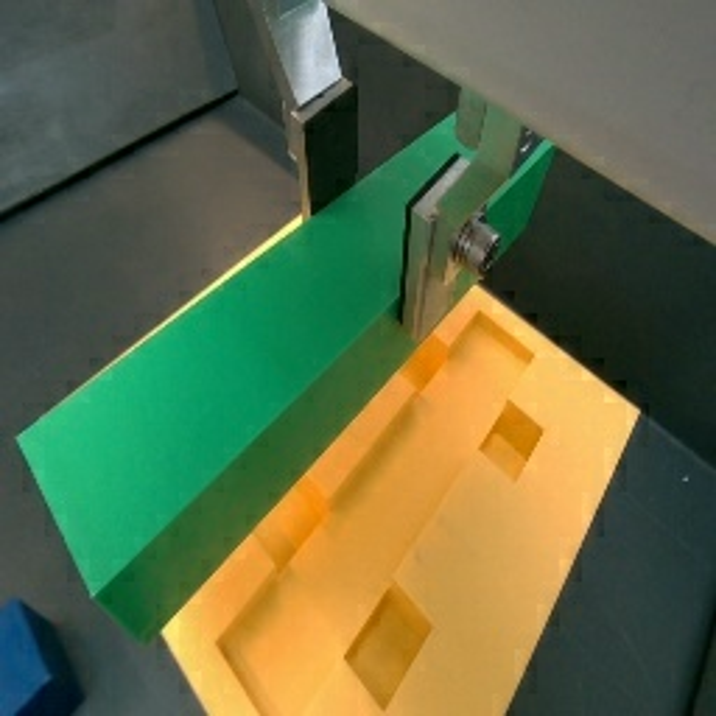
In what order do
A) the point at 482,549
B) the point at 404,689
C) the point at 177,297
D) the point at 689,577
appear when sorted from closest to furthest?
the point at 404,689 < the point at 482,549 < the point at 689,577 < the point at 177,297

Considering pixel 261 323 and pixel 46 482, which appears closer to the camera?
pixel 46 482

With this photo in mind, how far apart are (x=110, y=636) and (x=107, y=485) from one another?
173mm

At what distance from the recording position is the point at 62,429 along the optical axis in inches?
3.99

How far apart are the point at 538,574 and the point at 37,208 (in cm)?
45.0

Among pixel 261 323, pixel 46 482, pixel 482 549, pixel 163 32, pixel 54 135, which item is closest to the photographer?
pixel 46 482

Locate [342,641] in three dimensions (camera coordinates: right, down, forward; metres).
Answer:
(-0.003, 0.093, 0.190)

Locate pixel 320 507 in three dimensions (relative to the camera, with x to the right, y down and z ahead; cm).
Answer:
(-1.5, 5.7, 22.1)

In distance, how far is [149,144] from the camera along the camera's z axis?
1.460 ft

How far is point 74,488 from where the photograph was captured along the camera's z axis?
3.73 inches

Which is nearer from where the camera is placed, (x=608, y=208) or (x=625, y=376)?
(x=608, y=208)

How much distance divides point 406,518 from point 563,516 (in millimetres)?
76

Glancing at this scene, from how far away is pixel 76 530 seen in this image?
9.1 cm

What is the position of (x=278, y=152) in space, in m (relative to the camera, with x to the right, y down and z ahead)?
(-0.074, -0.158, 0.447)

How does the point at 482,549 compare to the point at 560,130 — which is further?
the point at 482,549

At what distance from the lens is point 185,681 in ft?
0.714

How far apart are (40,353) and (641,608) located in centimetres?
40.8

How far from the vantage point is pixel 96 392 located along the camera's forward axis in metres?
0.106

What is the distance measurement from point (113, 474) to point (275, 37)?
9.4 cm

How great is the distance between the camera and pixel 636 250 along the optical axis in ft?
0.903

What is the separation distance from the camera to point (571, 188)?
11.46 inches

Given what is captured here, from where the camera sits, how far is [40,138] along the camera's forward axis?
392 mm

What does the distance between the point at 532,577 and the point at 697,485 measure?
17.0cm
